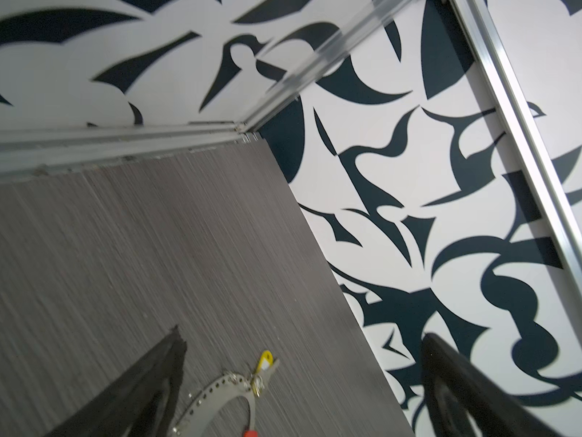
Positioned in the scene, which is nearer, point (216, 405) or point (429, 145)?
point (216, 405)

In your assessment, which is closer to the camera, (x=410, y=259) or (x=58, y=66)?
(x=58, y=66)

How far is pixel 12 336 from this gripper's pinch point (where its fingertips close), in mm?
211

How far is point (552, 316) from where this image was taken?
448mm

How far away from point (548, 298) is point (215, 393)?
1.919 feet

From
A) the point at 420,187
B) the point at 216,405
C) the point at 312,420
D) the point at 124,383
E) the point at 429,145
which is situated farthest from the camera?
the point at 420,187

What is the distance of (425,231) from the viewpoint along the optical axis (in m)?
0.491

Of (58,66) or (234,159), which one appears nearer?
(58,66)

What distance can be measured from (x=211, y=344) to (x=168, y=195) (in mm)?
172

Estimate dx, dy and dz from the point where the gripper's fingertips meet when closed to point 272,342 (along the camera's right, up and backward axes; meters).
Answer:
(-0.027, -0.117, -0.259)

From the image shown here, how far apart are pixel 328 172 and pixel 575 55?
1.325ft

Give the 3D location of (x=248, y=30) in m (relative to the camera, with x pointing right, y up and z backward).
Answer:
(-0.053, 0.220, -0.298)

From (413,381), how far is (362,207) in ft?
1.436

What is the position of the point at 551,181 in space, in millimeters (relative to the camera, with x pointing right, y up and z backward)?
(406, 54, -362)

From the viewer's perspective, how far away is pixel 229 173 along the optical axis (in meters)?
0.408

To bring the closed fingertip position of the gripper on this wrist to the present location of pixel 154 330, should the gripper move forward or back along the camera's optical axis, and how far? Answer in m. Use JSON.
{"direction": "forward", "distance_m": 0.148}

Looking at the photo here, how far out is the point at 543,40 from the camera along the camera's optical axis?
33.4 centimetres

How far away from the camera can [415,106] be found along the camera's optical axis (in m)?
0.428

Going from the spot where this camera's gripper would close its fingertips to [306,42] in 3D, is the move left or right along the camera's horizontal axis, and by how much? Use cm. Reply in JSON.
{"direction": "right", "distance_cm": 2.5}

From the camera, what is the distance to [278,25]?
31.8cm

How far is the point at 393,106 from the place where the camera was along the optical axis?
1.449ft

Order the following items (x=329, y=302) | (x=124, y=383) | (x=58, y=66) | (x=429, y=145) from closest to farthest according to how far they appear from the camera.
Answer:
(x=124, y=383)
(x=58, y=66)
(x=429, y=145)
(x=329, y=302)

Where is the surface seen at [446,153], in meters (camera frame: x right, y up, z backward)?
(0.285, 0.111, -0.432)

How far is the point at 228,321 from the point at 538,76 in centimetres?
55.5

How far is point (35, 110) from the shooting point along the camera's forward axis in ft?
0.821

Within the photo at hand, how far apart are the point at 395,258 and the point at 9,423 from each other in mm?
551

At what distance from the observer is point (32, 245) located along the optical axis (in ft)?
0.652
